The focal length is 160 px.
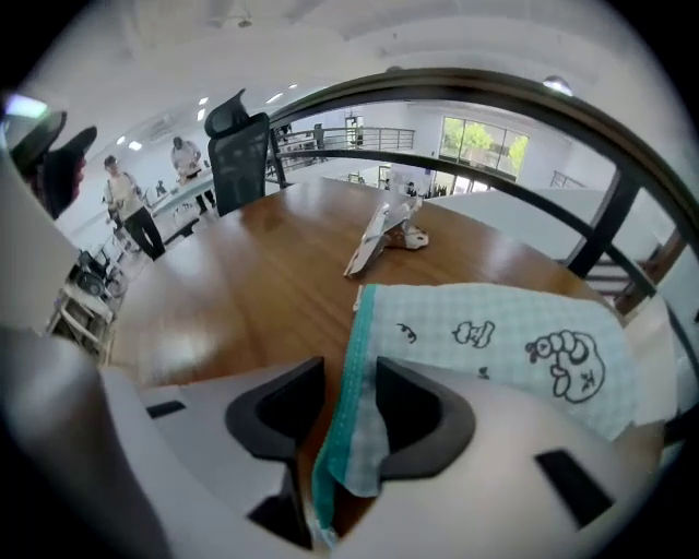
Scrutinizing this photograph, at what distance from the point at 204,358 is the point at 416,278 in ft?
0.73

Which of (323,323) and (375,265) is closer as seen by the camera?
(323,323)

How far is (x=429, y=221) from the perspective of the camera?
0.24 metres

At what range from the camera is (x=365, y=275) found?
17.1 cm

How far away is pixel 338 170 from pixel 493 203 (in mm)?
4301

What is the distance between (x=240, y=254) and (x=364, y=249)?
183 mm

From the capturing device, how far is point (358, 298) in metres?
0.15

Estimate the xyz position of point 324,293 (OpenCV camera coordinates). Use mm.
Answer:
(-23, 18, 160)

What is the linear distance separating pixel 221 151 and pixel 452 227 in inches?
41.95

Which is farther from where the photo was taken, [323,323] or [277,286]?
[277,286]

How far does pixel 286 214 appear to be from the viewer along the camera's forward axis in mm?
299

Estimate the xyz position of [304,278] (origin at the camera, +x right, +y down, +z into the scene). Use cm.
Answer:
(-4.8, 0.5, 17.5)

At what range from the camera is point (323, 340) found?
127 millimetres

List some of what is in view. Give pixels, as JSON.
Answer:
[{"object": "pouch", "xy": [492, 337]}]

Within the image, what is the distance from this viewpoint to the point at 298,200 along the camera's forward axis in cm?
34.6

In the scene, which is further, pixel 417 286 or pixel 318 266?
pixel 318 266

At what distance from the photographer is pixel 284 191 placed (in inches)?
16.10

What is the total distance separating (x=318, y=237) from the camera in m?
0.23
